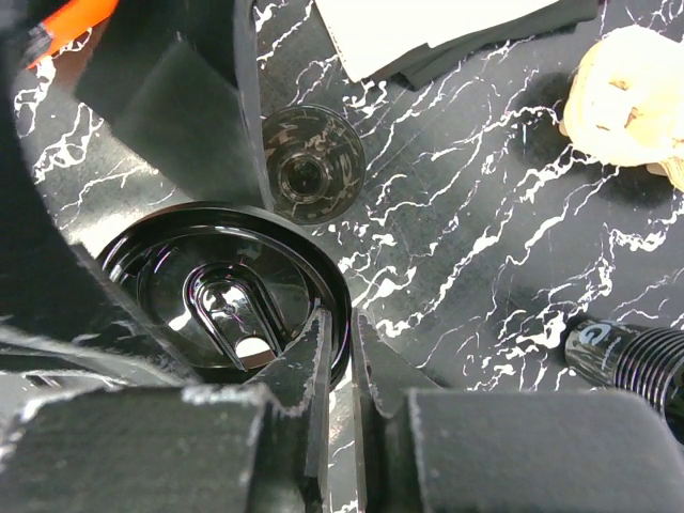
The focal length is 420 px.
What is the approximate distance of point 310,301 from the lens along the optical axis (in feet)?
0.483

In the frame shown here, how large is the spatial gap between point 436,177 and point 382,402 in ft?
1.222

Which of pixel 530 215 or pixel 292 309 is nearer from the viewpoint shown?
pixel 292 309

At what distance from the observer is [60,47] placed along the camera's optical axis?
1.194 feet

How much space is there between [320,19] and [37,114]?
0.268 m

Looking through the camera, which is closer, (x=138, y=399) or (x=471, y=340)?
(x=138, y=399)

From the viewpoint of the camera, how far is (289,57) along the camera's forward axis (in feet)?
1.273

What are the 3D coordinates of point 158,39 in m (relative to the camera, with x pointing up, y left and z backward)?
(0.057, 0.048, -0.106)

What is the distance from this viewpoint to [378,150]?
1.332ft

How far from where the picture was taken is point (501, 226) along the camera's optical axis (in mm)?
428

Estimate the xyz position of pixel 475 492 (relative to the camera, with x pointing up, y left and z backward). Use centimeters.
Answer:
(-1.7, -0.9, -3.0)

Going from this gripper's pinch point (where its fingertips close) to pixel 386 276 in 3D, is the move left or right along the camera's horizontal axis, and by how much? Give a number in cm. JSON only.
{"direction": "right", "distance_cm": 4.2}

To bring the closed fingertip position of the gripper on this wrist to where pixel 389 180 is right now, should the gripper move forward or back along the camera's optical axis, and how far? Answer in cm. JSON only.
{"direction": "forward", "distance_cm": 26.1}

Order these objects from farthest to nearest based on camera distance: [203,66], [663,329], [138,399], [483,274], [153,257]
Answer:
[483,274] > [663,329] > [153,257] > [203,66] > [138,399]

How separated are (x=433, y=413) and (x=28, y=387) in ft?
1.536

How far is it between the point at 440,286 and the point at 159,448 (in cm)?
41.0

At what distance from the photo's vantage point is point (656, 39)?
14.06 inches

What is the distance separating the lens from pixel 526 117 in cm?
42.1

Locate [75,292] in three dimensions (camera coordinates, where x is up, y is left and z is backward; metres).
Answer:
(-0.005, 0.046, -0.070)

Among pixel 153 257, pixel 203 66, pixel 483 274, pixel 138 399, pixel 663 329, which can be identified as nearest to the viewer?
pixel 138 399

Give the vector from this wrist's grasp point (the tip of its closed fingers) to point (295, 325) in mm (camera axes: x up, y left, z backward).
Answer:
(-5, 17, -10)

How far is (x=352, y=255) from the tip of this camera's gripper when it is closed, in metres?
0.264

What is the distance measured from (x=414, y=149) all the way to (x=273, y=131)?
0.449 ft

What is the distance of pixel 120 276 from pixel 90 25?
1.141 feet

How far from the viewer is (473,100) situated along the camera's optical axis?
0.413m

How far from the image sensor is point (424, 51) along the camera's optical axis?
1.215 ft
